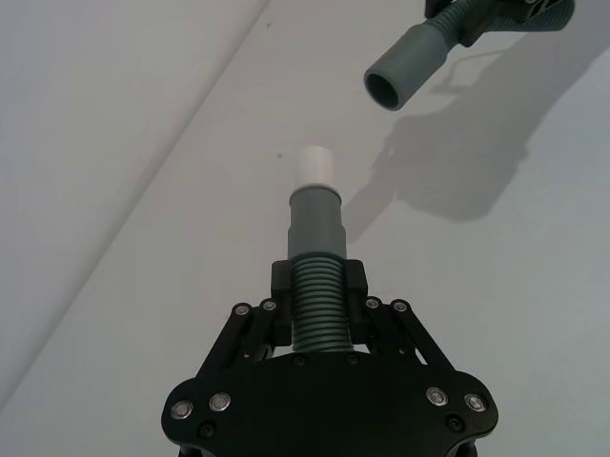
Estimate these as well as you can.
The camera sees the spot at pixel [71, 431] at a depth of twenty-four centimetres.
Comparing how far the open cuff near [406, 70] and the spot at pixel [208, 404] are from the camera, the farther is the open cuff near [406, 70].
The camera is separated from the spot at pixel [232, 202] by thirty-two centimetres.
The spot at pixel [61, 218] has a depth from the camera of thirty-six centimetres.
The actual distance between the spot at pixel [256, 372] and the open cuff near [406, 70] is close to sixteen centimetres.
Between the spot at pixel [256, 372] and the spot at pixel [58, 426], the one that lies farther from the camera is the spot at pixel [58, 426].
